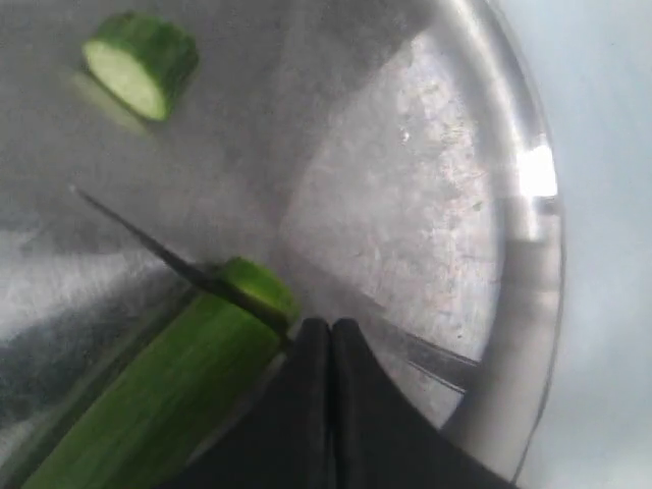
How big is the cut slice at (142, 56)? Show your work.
Physical size ≈ 2.4 cm
Opposite edges: (115, 95), (169, 21)
Size in the image = sqrt((169 - 115)^2 + (95 - 21)^2) = 92 px
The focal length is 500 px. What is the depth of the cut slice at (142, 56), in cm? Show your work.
Distance = focal length * physical size / size in the image = 500 * 2.4 / 92 = 13.0 cm
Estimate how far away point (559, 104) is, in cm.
25.0
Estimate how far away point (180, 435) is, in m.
0.110
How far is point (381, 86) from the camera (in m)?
0.185
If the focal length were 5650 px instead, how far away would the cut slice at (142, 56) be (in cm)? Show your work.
Distance = focal length * physical size / size in the image = 5650 * 2.4 / 92 = 147.4 cm
